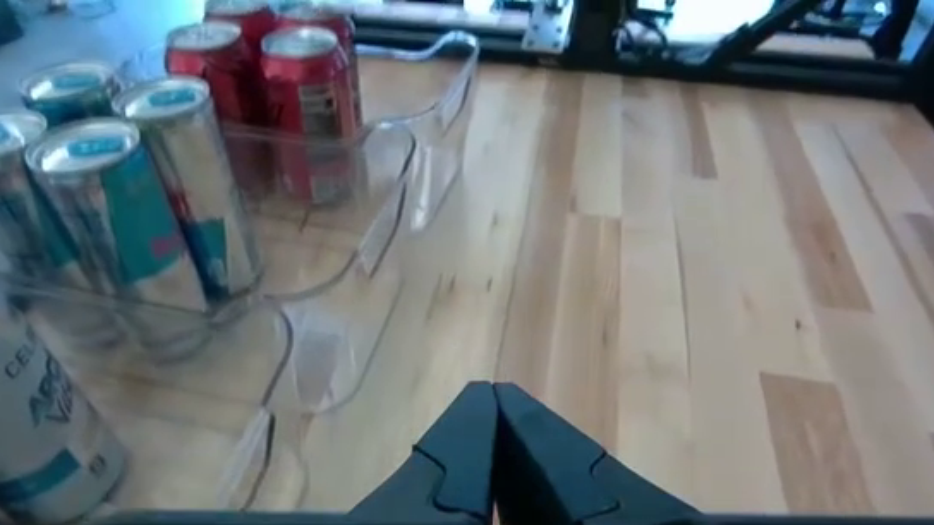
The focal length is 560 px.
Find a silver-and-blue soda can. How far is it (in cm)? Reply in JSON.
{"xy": [90, 163], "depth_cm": 26.6}
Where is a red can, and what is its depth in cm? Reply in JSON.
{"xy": [304, 60], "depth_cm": 39.2}
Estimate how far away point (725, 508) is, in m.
0.289
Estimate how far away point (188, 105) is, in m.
0.308
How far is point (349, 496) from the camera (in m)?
0.293
